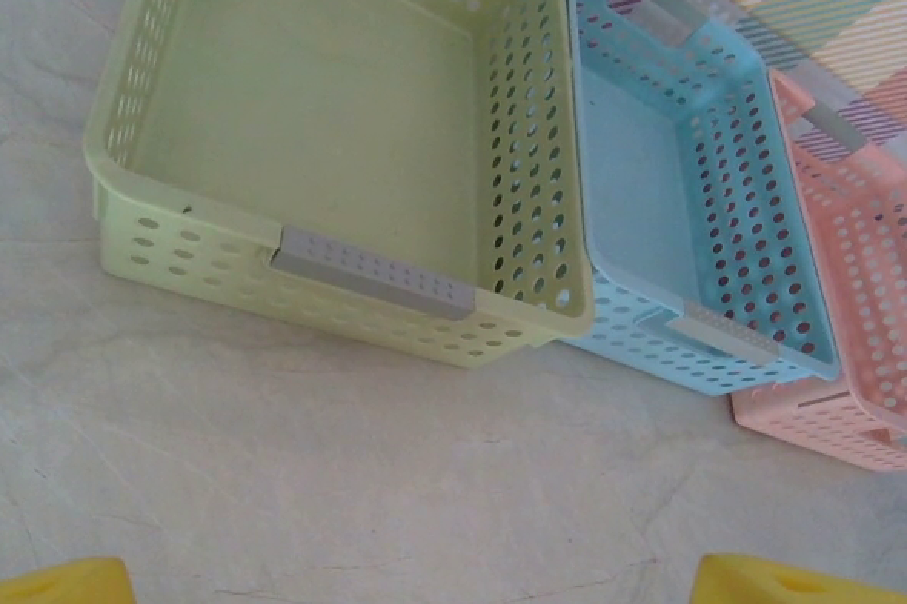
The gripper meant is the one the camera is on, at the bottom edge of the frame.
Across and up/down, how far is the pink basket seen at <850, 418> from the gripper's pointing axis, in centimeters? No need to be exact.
right: 29 centimeters, down: 13 centimeters

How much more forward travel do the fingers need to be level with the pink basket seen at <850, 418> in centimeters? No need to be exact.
26 centimeters

